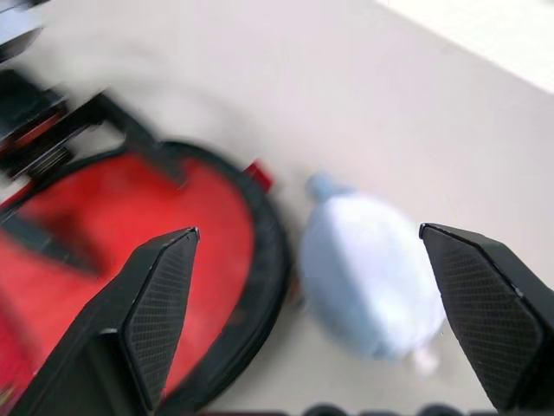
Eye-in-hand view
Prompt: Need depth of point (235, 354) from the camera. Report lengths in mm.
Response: 181 mm

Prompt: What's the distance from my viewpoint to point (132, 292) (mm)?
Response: 66 mm

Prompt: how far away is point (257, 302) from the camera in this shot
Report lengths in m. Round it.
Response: 0.19 m

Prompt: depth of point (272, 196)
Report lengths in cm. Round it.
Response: 26 cm

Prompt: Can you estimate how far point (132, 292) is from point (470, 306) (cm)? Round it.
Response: 7 cm

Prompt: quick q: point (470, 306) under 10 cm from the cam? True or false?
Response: true

